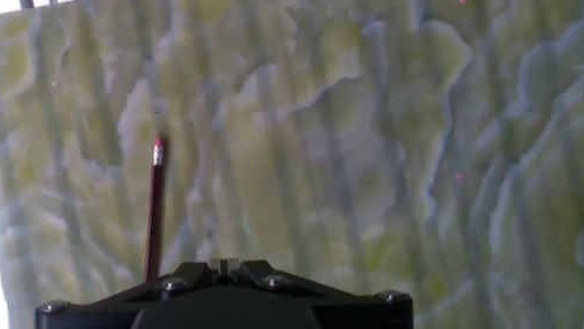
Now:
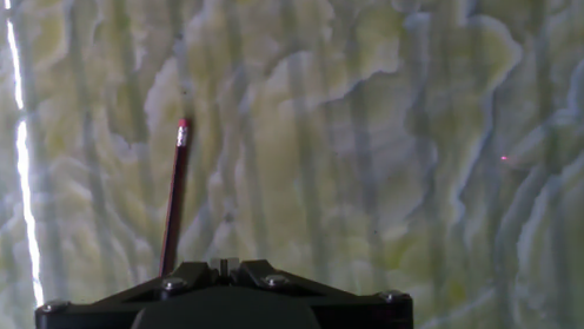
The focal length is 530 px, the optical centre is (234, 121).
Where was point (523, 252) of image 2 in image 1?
[493, 241]
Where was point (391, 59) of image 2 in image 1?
[353, 66]
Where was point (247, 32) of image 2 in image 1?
[215, 49]
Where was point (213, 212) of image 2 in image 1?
[193, 230]
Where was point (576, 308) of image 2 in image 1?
[548, 290]
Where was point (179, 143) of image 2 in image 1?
[155, 162]
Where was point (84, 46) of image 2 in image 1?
[52, 73]
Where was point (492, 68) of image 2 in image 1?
[447, 69]
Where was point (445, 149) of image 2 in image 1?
[412, 147]
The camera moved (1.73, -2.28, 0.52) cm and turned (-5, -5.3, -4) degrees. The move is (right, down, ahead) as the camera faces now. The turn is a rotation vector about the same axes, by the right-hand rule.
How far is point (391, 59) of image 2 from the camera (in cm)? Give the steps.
In image 1: (353, 66)
Lens distortion: small
Without the rotation = (353, 66) rotated by (5, 5.3, 4) degrees = (413, 27)
Parallax in y = 27 - 59 = -32 px
Pixels from centre = 27 - 121 = -94 px
Depth = (focal length · move down - pixels from centre · move ahead) / parallax = (530 · (-2.28) - (-94) · 0.52) / (-32) = (-1208.4 - (-48.88)) / (-32) = -1159.52 / (-32) = 36.2 cm
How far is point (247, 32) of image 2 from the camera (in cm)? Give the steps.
In image 1: (215, 49)
Lens distortion: small
Without the rotation = (215, 49) rotated by (5, 5.3, 4) degrees = (271, 2)
Parallax in y = 2 - 32 = -30 px
Pixels from centre = 2 - 121 = -119 px
Depth = (focal length · move down - pixels from centre · move ahead) / parallax = (530 · (-2.28) - (-119) · 0.52) / (-30) = (-1208.4 - (-61.88)) / (-30) = -1146.52 / (-30) = 38.2 cm
